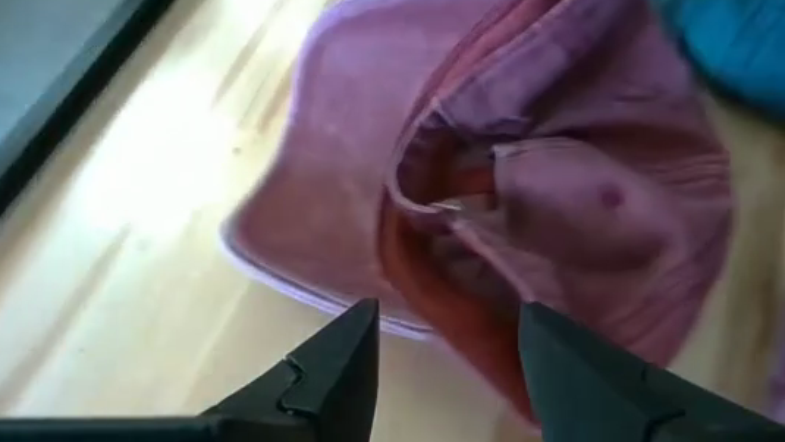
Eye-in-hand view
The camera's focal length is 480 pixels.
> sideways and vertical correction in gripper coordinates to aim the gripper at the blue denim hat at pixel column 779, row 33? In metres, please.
0.154 m right, then 0.072 m up
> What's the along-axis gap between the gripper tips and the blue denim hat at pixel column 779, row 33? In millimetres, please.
137 mm
